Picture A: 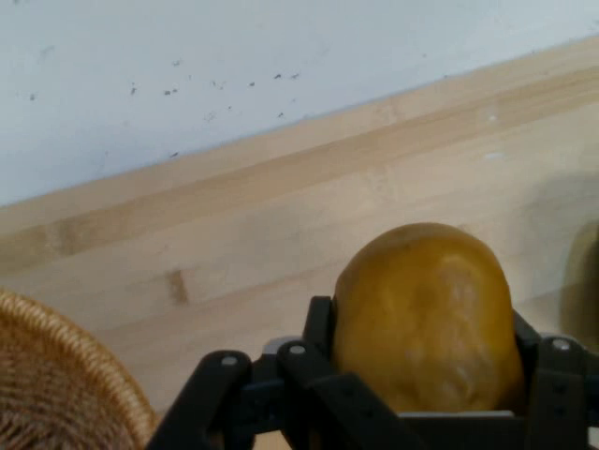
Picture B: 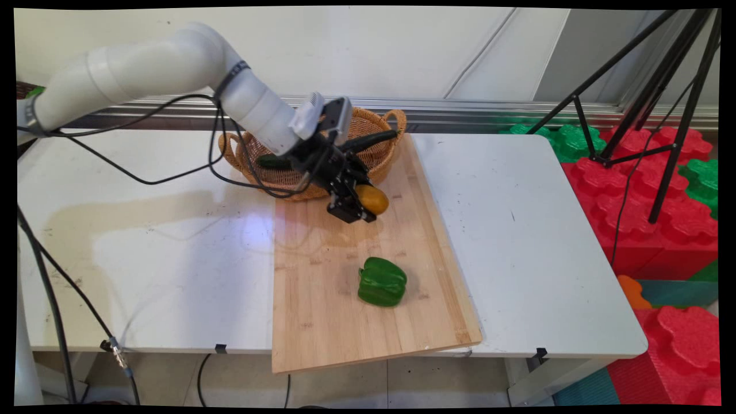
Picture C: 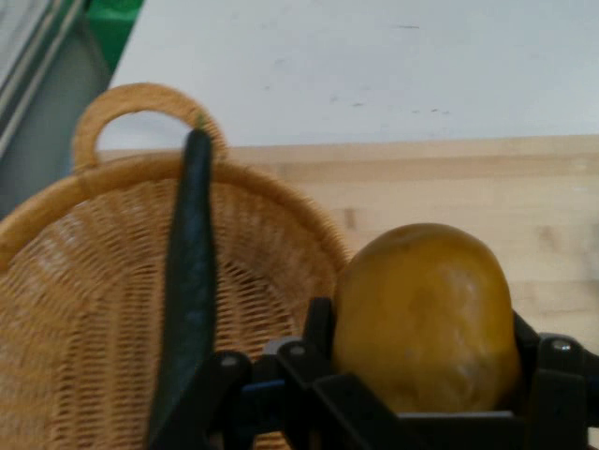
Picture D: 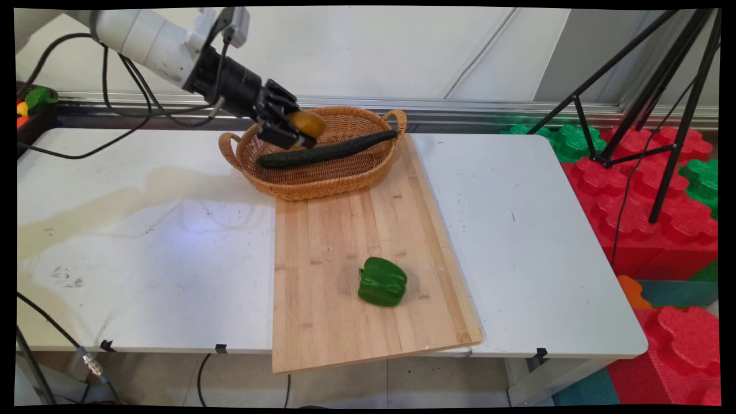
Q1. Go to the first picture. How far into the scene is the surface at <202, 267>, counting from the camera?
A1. roughly 309 mm

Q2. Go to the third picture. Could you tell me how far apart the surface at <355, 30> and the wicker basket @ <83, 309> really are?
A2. roughly 402 mm

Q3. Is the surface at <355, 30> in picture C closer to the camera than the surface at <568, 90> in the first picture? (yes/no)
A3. no

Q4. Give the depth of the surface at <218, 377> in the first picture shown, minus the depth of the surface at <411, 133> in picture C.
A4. -412 mm

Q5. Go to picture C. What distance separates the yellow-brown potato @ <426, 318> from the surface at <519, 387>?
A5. roughly 28 mm

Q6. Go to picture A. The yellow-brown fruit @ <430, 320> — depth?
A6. roughly 143 mm

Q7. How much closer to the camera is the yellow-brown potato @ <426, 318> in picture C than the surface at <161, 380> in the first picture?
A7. 144 mm

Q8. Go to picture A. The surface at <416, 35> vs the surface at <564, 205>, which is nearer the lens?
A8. the surface at <564, 205>

